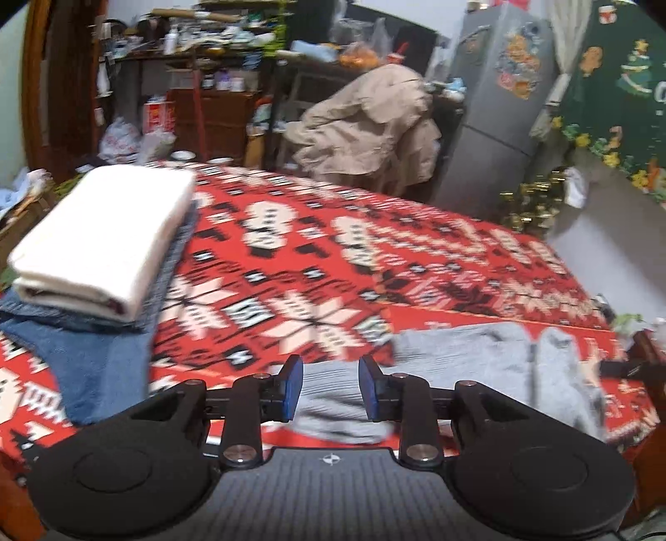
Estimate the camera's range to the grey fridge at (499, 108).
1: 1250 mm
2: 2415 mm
1

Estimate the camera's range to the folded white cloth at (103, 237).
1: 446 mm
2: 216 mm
2

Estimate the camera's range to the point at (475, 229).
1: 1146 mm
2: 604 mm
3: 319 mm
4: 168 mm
2

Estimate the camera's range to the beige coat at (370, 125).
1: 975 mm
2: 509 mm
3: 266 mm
1

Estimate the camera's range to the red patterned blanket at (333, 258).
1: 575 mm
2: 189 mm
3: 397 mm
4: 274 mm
3

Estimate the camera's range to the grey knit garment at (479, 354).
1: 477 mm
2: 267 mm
2

